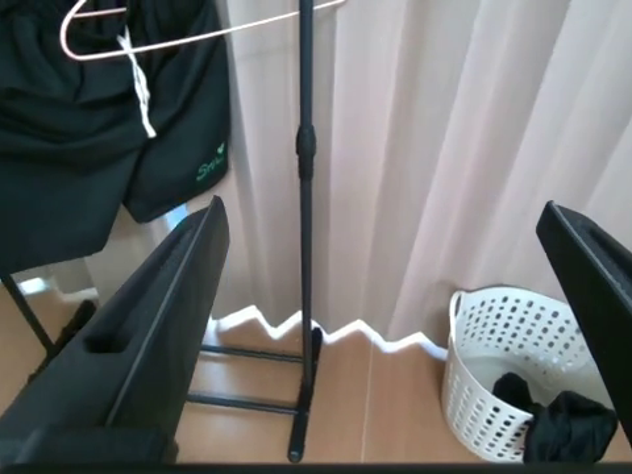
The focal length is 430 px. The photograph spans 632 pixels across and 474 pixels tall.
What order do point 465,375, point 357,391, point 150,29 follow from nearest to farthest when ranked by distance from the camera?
point 150,29
point 465,375
point 357,391

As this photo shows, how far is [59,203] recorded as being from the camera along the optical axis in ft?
2.31

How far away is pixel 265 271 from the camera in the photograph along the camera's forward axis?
1.19 m

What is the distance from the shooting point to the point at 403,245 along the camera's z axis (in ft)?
3.46

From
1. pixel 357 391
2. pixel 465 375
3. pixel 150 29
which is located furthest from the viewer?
pixel 357 391

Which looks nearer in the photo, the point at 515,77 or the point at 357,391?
the point at 515,77

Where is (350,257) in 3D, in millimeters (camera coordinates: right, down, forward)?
(93, 54, 1139)

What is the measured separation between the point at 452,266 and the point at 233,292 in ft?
2.17

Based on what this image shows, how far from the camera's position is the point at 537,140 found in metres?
0.81

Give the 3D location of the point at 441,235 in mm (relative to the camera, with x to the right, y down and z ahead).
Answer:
(311, -6, 1032)

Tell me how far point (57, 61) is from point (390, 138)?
1.914ft

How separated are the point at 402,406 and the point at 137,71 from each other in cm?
106.2

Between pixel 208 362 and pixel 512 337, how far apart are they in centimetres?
92.7

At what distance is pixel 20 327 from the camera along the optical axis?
141.3 centimetres

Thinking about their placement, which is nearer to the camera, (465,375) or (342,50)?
(342,50)

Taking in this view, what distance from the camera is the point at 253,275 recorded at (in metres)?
1.26

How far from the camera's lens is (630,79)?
2.277 feet

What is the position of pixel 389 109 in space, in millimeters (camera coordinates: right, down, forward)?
(147, -257, 844)

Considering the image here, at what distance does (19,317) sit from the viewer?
4.717 feet

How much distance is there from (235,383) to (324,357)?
0.910 feet

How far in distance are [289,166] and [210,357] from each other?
678 millimetres

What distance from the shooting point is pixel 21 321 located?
1.43m

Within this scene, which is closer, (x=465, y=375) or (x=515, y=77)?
(x=515, y=77)
